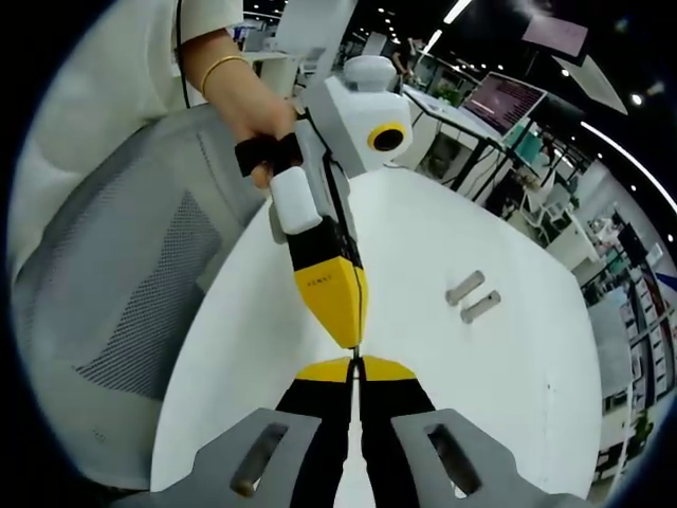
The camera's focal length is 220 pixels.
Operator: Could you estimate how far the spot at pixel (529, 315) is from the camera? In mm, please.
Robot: 349 millimeters.
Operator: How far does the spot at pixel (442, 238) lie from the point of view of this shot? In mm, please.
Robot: 386 millimeters.
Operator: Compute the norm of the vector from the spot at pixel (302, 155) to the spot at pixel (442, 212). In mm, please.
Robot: 406 millimeters.
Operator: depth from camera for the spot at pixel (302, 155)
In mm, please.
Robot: 111 millimeters.
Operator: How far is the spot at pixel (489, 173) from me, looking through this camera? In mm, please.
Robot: 1646 millimeters.
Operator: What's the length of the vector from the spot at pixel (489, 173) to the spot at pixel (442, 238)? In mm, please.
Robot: 1824 millimeters.
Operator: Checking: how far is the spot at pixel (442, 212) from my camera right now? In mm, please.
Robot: 446 millimeters.
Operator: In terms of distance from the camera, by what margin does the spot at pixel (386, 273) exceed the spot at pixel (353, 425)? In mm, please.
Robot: 124 millimeters.
